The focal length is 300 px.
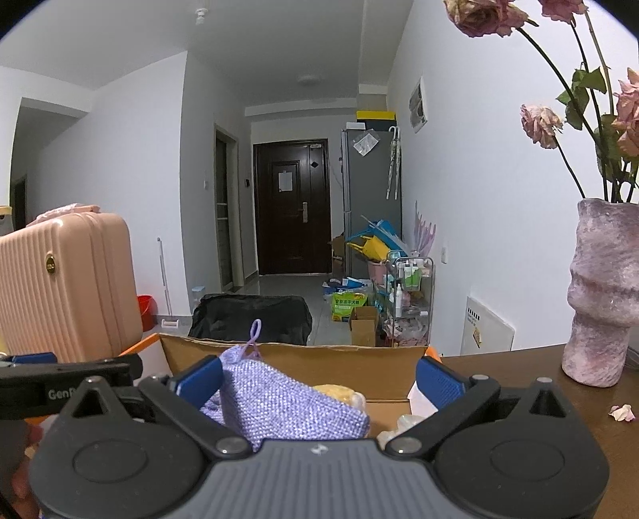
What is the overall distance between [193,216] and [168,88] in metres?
1.34

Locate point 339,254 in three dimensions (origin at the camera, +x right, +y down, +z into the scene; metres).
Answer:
(0.274, -0.500, 4.334)

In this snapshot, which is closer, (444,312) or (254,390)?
(254,390)

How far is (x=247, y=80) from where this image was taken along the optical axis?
9.669ft

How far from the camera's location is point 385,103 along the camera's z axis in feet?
9.77

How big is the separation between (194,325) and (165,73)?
259.7 centimetres

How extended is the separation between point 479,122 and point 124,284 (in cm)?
128.7

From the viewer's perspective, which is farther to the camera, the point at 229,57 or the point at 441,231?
the point at 229,57

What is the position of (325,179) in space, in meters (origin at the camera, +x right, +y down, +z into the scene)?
(0.073, -1.666, 4.331)

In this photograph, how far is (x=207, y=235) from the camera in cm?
298.7

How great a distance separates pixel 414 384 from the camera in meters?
0.29

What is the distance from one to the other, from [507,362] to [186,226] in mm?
2697

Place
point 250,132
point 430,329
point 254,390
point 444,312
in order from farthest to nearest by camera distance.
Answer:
point 250,132
point 430,329
point 444,312
point 254,390

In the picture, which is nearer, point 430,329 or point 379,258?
point 430,329

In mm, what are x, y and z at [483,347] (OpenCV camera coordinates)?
(643, 232, 1034)

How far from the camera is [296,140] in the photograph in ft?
13.72

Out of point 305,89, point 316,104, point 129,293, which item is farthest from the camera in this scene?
point 316,104

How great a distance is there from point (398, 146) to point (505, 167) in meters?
1.93

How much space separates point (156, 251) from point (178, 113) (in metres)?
1.31

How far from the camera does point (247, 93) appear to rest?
337.9 cm

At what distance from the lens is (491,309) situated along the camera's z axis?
101.6cm

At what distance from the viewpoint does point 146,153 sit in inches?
87.42

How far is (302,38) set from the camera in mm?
2078
